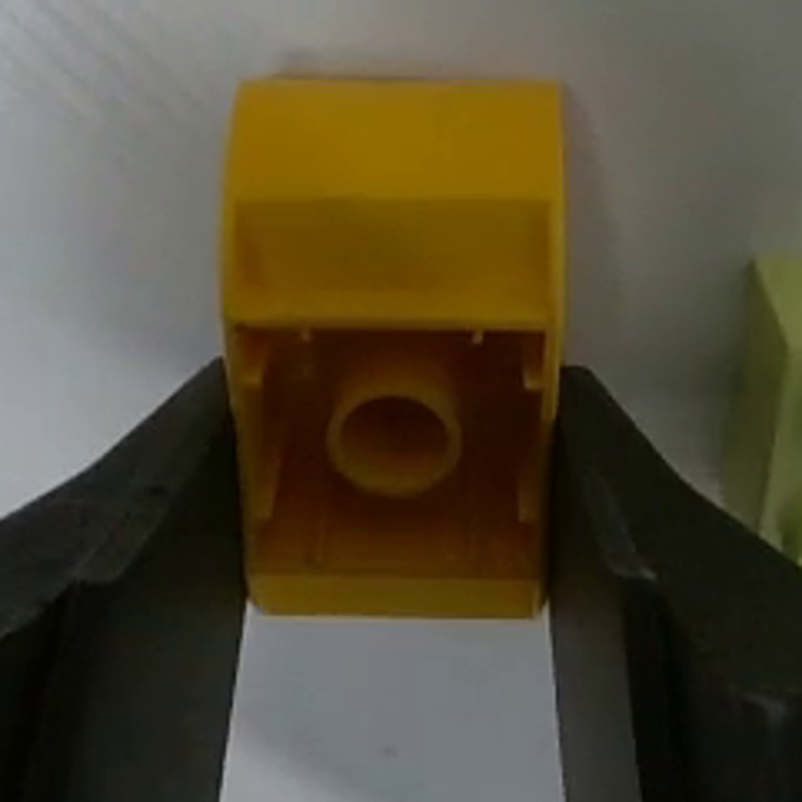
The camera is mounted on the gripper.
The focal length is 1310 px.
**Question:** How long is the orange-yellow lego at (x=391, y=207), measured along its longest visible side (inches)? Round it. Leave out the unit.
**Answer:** 2

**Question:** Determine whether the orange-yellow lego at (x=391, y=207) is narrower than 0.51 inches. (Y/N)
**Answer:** N

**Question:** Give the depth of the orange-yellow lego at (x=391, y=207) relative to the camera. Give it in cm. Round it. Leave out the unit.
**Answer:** 12

